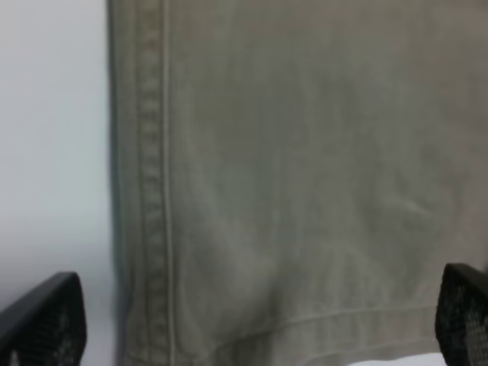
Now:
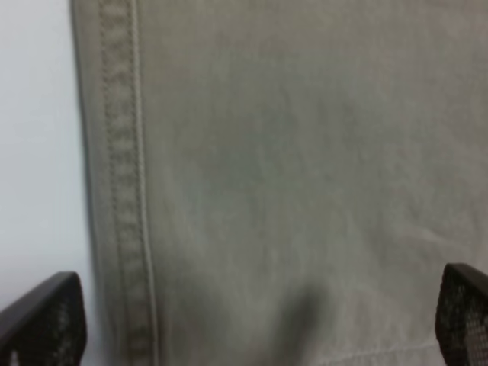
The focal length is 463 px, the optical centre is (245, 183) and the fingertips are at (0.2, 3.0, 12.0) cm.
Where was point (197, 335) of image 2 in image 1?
[205, 283]
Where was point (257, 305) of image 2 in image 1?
[259, 261]
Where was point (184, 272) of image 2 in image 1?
[197, 226]
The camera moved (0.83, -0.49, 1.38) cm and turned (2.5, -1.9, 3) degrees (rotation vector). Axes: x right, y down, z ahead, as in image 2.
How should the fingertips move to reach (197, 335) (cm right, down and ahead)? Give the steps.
Match in image 1: (205, 283)
Lens distortion: small
Corrected for the turn = (205, 283) rotated by (-2.5, 1.9, -3) degrees = (226, 306)
Shift in x = 226 − 197 = 29 px
Pixels from centre = 226 − 245 = -19 px
Depth = (focal length × move right − pixels from centre × move ahead) / shift = (463 × 0.83 − (-19) × 1.38) / 29 = (384.29 − (-26.22)) / 29 = 410.51 / 29 = 14.2 cm
Right of the camera = (x − centre x) × depth / focal length = (197 − 245) × 14.2 / 463 = -1.5 cm
Down from the camera = (y − centre y) × depth / focal length = (335 − 183) × 14.2 / 463 = 4.7 cm
Offset = (right, down, depth) − fingertips = (-1.5, 4.7, 14.2) − (0.2, 3.0, 12.0) = (-1.7, 1.7, 2.2) cm
Between the fingers? no
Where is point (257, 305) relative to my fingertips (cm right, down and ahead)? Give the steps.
Match in image 1: (259, 261)
Lens distortion: small
Corrected for the turn = (259, 261) rotated by (-2.5, 1.9, -3) degrees = (279, 281)
Shift in y = 281 − 305 = -24 px
Pixels from centre = 281 − 183 = 98 px
Depth = (focal length × move down − pixels from centre × move ahead) / shift = (463 × (-0.49) − 98 × 1.38) / (-24) = (-226.87 − 135.24) / (-24) = -362.11 / (-24) = 15.1 cm
Right of the camera = (x − centre x) × depth / focal length = (257 − 245) × 15.1 / 463 = 0.4 cm
Down from the camera = (y − centre y) × depth / focal length = (305 − 183) × 15.1 / 463 = 4.0 cm
Offset = (right, down, depth) − fingertips = (0.4, 4.0, 15.1) − (0.2, 3.0, 12.0) = (0.2, 1.0, 3.1) cm
Between the fingers? no
